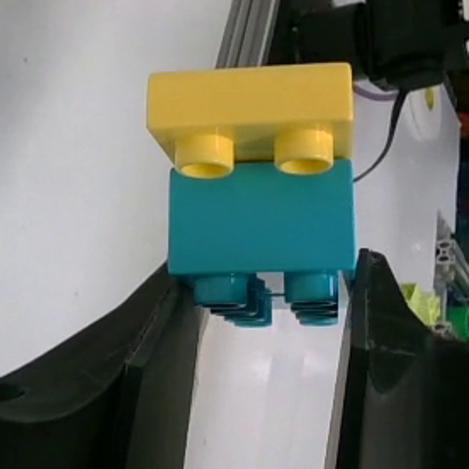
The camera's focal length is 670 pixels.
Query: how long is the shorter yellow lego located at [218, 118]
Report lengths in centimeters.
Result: approx. 3.1cm
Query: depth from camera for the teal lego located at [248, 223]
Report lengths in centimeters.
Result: approx. 11.3cm
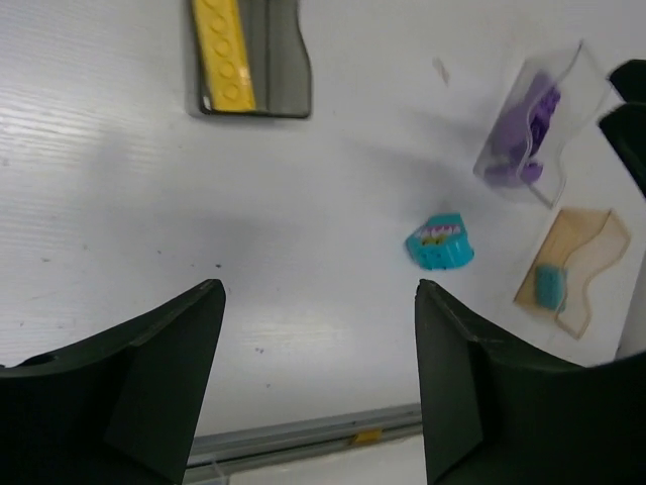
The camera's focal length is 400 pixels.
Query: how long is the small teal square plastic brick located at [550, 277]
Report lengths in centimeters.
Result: approx. 6.2cm
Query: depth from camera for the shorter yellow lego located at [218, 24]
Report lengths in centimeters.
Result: approx. 28.3cm
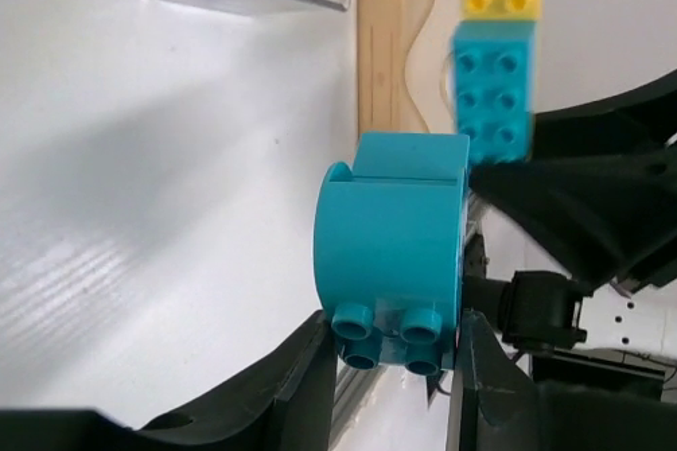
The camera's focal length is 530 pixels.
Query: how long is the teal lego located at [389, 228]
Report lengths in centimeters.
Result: approx. 5.8cm
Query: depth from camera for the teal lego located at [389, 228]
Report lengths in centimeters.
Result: approx. 11.6cm
